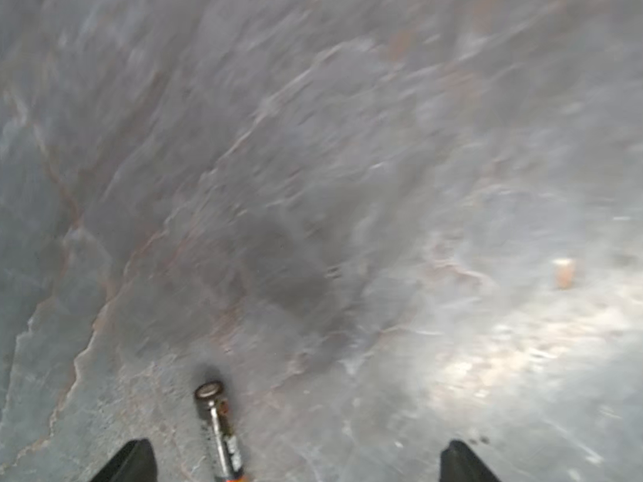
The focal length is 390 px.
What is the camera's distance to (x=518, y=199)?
115mm

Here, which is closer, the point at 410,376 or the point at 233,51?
the point at 233,51

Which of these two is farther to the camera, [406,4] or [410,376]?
[410,376]

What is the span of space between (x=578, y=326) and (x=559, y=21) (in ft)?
0.26

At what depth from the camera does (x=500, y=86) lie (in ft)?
0.35

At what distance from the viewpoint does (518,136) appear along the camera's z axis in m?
0.11

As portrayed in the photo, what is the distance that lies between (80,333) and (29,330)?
19 mm

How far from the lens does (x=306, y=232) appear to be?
0.391ft

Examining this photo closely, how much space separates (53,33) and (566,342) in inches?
6.79

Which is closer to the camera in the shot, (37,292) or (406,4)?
(406,4)

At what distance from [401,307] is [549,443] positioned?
6.5cm

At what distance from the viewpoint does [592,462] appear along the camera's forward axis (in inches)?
5.28

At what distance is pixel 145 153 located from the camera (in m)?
0.12

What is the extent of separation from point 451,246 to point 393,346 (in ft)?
0.11

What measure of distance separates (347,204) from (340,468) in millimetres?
87

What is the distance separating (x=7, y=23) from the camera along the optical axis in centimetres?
10.8

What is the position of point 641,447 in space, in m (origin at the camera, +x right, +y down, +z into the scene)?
(0.100, 0.061, 0.132)

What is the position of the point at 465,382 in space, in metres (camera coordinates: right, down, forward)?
(0.045, 0.042, 0.129)

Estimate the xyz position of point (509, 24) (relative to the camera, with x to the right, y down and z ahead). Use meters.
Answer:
(0.048, -0.052, 0.105)

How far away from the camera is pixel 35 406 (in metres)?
0.14

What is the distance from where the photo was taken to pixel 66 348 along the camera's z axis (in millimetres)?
132
